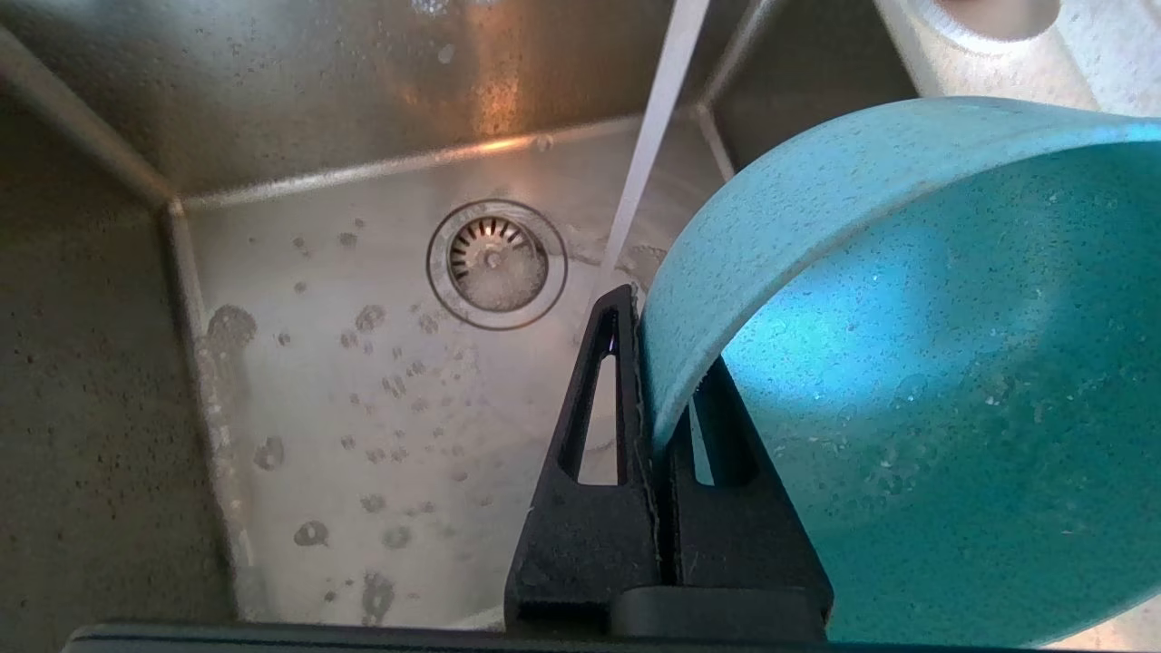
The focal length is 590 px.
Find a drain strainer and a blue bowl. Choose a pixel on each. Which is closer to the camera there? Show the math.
Drain strainer: at (497, 264), depth: about 53.3 cm
Blue bowl: at (912, 273), depth: about 14.9 cm
Compare the depths: 14.9 < 53.3
Answer: blue bowl
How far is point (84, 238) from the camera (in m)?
0.325
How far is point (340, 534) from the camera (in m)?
0.446
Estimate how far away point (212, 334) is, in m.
0.453
